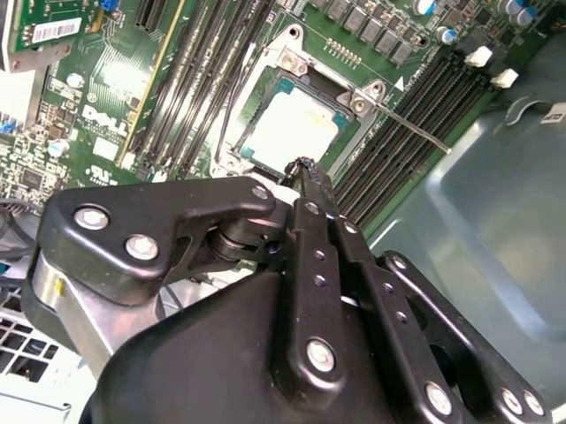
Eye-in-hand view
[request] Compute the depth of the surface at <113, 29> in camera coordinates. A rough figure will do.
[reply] 18 cm
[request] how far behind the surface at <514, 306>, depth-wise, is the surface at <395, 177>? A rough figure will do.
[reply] 9 cm
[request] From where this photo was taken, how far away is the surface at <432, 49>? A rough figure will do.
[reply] 19 cm
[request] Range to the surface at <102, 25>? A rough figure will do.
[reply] 18 cm
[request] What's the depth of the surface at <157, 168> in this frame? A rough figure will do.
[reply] 21 cm
